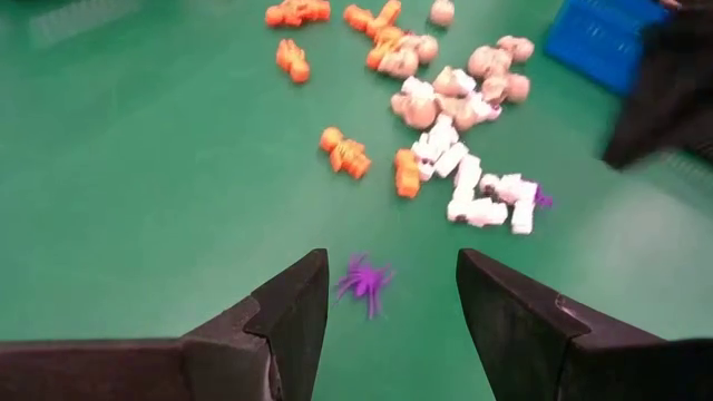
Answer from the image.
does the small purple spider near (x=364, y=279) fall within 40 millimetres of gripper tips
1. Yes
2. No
2

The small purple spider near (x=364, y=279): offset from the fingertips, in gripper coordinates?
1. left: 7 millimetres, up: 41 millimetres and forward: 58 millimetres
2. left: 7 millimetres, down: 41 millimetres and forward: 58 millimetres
2

